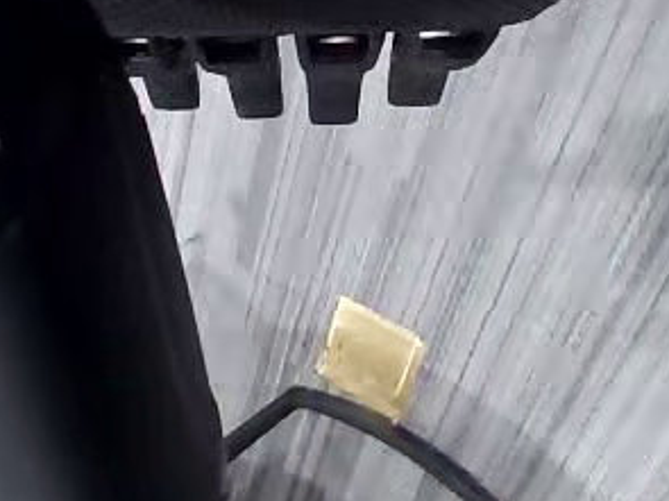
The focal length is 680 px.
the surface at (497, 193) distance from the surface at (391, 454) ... 14.4 inches
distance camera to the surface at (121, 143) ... 2.5 inches
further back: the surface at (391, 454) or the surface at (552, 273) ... the surface at (391, 454)
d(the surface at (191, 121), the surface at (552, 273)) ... 19.5 inches
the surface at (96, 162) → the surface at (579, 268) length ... 26.9 inches
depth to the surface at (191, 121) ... 35.9 inches
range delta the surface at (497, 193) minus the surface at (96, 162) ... 25.7 inches
